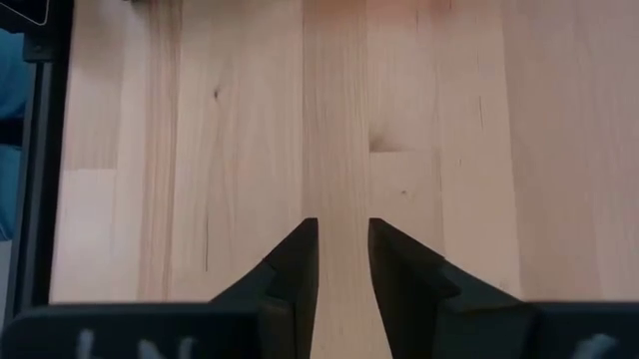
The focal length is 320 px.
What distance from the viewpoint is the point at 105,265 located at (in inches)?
9.26

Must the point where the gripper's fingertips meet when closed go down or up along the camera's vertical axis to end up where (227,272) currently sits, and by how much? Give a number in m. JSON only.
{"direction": "down", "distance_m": 0.046}

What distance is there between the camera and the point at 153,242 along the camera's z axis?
0.234 meters

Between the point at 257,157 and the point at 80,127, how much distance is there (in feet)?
0.472

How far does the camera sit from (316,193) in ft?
0.743

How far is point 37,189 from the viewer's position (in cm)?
23.7

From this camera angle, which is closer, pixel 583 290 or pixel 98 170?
pixel 583 290

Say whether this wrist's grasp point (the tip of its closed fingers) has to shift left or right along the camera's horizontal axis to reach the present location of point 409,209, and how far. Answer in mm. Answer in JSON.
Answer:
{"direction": "right", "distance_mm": 51}

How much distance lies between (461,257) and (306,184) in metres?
0.115

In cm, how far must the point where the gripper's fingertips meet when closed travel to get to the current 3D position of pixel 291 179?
12.5

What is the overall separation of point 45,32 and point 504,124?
1.128 feet

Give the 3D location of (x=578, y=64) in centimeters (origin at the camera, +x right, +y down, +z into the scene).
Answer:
(17.7, -7.9, 21.8)

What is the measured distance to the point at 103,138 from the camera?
247 mm

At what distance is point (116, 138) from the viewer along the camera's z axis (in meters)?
0.246

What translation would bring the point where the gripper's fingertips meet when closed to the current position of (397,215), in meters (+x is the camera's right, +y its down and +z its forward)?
(0.043, 0.005, 0.110)

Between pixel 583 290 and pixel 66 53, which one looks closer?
pixel 583 290

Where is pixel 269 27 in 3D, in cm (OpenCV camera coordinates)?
(-3.7, -11.6, 24.4)

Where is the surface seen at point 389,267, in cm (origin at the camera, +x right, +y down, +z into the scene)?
(2.0, 2.4, 8.8)

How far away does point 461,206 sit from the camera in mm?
216

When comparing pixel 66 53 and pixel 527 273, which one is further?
pixel 66 53

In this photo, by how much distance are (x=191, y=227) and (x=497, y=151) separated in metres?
0.220

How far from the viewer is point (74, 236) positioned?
0.240 m

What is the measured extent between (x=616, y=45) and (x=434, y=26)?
12.0 cm

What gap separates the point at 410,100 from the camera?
0.227m

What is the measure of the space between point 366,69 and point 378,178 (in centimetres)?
7.9
